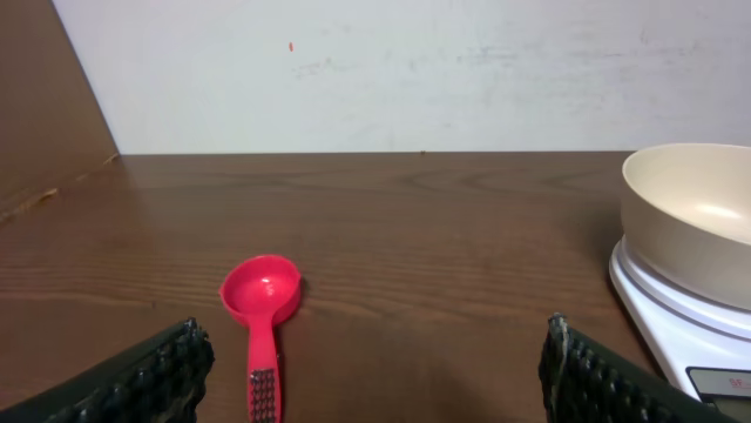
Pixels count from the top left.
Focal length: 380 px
finger-to-scale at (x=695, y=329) gap	284 millimeters.
gripper tip distance to the bowl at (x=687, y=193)	382 millimeters.
the scoop at (x=259, y=291) along-axis distance ahead of gripper	204 millimeters.
sideways move to the scoop at (x=259, y=291)	Left by 106 millimeters.
